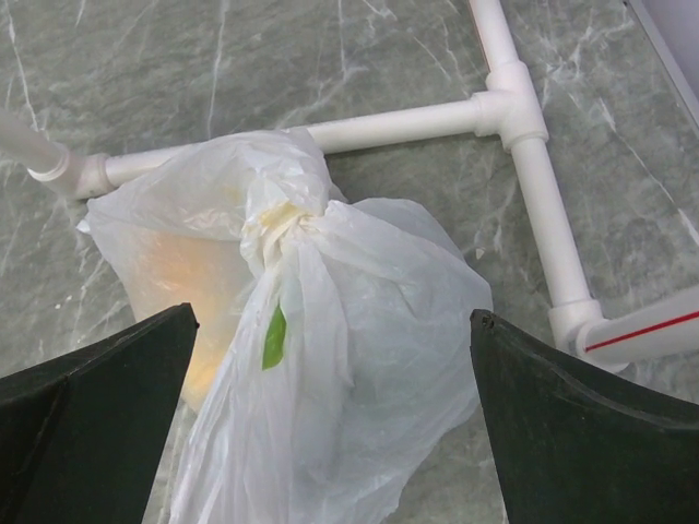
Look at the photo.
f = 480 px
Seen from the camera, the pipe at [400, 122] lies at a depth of thirty-seven centimetres.
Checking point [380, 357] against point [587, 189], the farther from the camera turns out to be point [587, 189].
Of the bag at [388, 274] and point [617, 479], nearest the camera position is point [617, 479].
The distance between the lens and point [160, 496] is thirty-three centimetres.
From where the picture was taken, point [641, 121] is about thirty-eight centimetres away.
